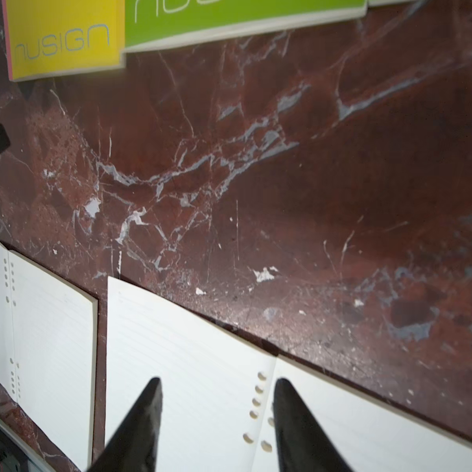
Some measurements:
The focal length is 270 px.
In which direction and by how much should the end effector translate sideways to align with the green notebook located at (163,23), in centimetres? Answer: left by 3.3 centimetres
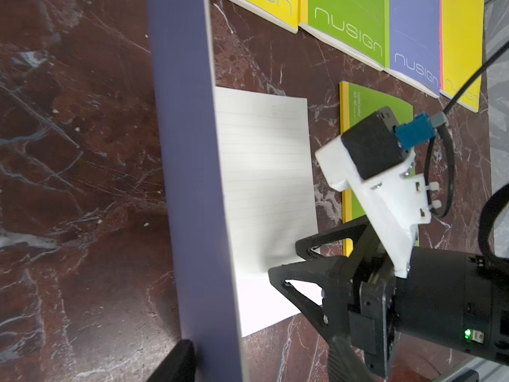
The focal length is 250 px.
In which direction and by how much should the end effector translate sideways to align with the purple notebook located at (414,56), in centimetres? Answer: right by 23.0 centimetres
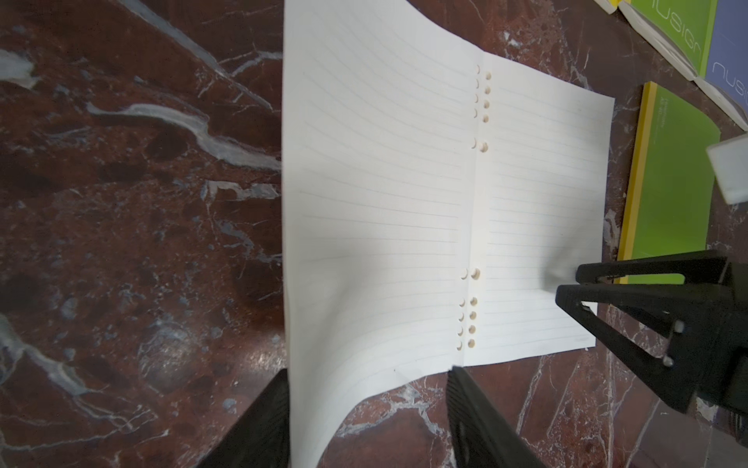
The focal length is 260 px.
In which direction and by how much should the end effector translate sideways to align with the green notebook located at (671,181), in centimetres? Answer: right by 31.0 centimetres
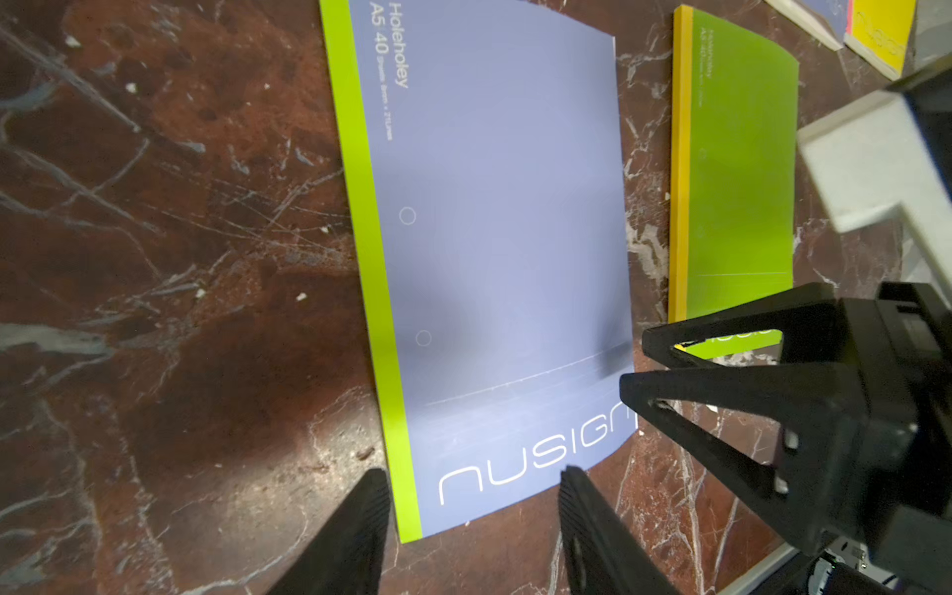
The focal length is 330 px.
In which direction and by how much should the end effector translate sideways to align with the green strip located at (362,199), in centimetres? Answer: left by 4.5 centimetres
